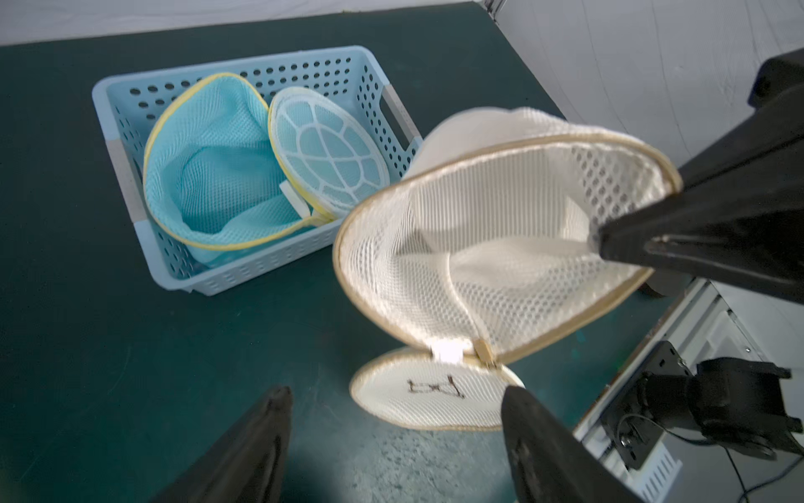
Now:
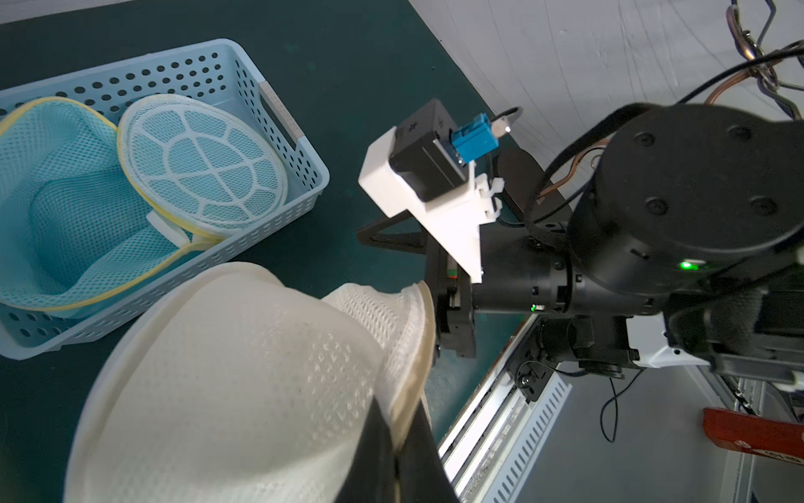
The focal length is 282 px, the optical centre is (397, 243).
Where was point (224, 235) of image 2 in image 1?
[337, 216]
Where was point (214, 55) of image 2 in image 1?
[347, 60]
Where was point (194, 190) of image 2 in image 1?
[316, 171]
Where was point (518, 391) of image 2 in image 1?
[615, 452]
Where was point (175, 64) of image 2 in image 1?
[316, 63]
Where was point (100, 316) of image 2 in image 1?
[233, 265]
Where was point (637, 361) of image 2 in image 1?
[798, 435]
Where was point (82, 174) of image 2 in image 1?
[229, 145]
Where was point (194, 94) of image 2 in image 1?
[322, 93]
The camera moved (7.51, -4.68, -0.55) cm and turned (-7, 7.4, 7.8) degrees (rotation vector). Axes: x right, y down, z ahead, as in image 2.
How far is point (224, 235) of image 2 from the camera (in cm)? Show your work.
In image 1: (337, 216)
Lens distortion: small
Corrected for the turn = (337, 216) rotated by (7, -7.4, -7.8) degrees = (290, 191)
Disparity in x = 290 − 224 = 66 px
Pixels from centre = 290 − 397 = -107 px
Depth = (focal length × move right − pixels from centre × move ahead) ÷ disparity = (282 × 7.51 − (-107) × (-0.55)) ÷ 66 = (2117.82 − 58.85) ÷ 66 = 2058.97 ÷ 66 = 31.2 cm
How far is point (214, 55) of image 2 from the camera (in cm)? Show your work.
In image 1: (347, 60)
Lens distortion: small, but non-square pixels can throw off triangulation
Depth by eye ≈ 34.2 cm
